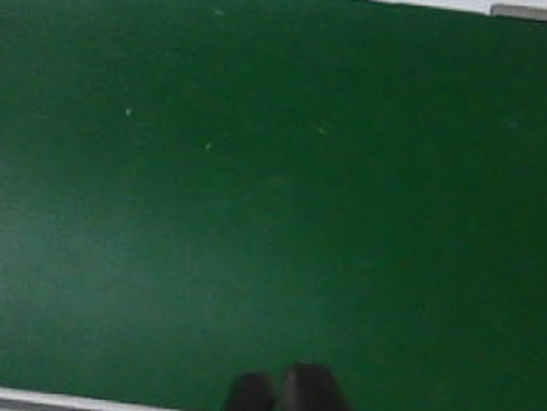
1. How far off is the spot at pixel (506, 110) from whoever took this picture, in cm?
About 30.9 centimeters
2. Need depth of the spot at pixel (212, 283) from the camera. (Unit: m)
About 0.290 meters
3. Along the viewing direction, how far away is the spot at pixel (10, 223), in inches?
About 11.6 inches
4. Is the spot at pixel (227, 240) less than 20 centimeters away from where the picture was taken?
No
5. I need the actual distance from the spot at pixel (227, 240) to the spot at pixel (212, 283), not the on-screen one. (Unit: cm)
About 1.5 centimeters
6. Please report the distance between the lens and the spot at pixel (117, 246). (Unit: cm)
About 29.3 centimeters
